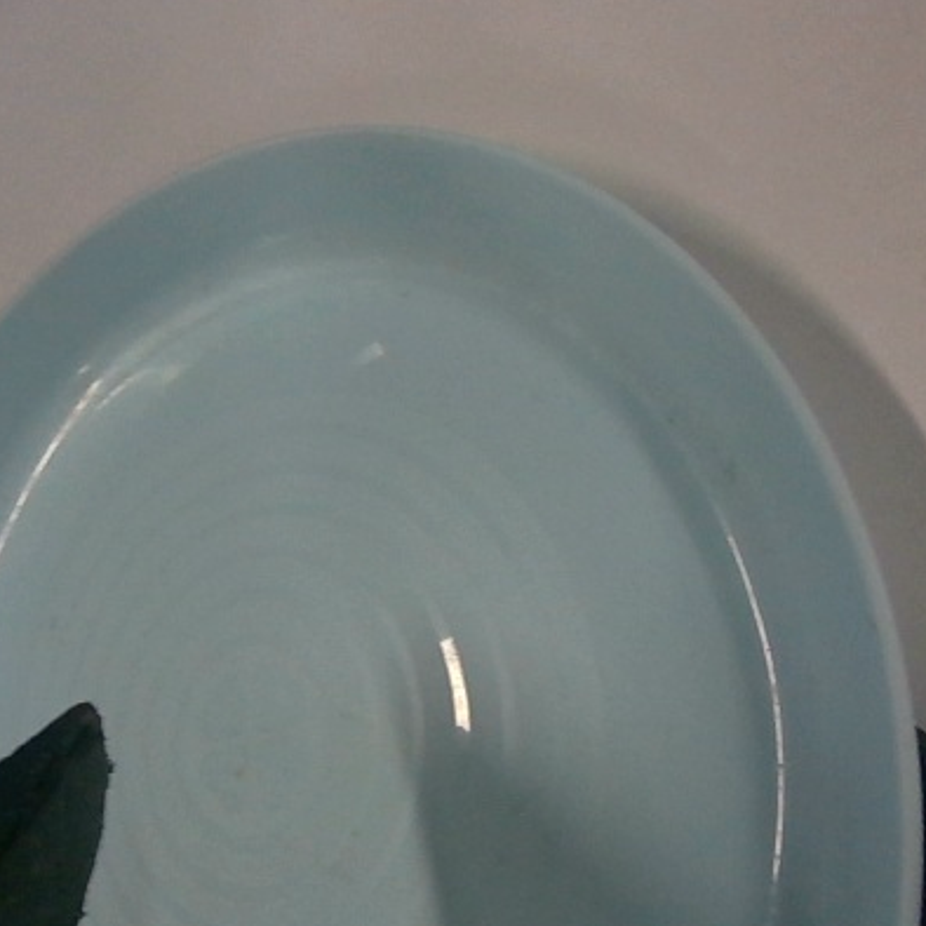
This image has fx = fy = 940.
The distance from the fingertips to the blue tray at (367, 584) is 4.2 cm.
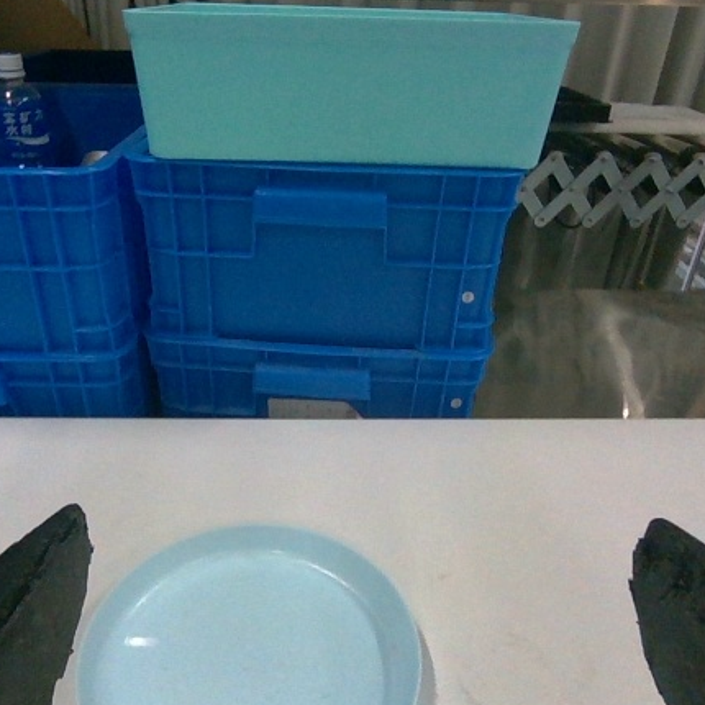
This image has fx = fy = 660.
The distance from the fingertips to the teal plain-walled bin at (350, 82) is 43.3 cm.
